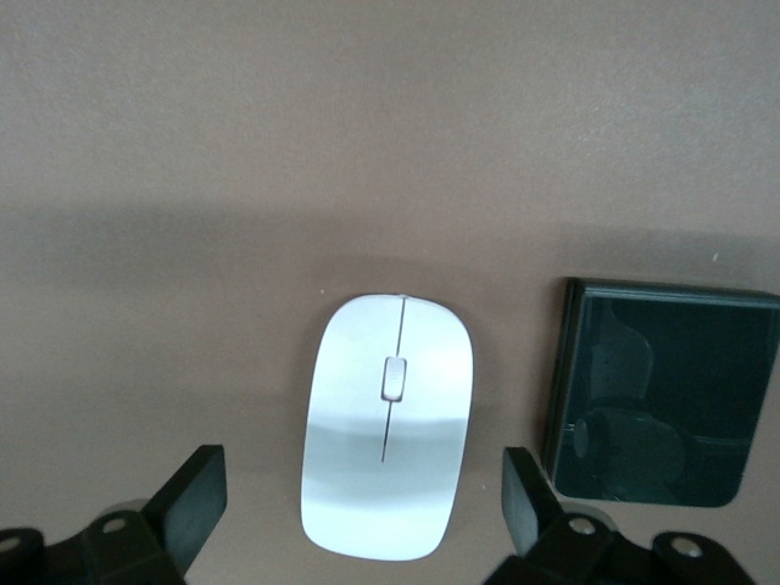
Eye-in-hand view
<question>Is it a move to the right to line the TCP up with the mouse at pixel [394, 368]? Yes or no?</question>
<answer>yes</answer>
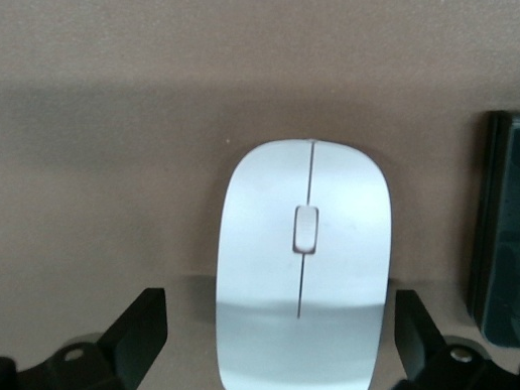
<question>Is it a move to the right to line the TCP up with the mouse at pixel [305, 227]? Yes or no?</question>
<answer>yes</answer>
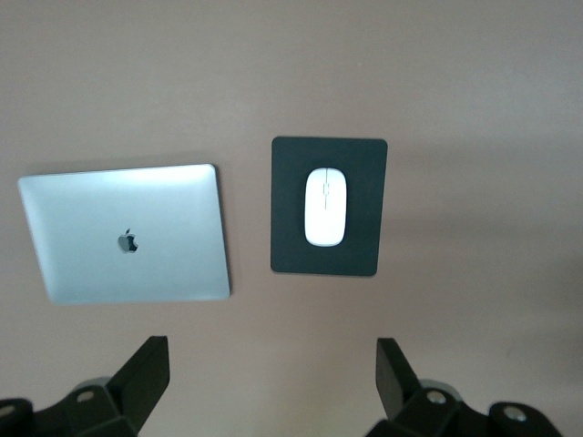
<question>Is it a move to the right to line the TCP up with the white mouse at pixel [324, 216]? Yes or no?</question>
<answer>yes</answer>
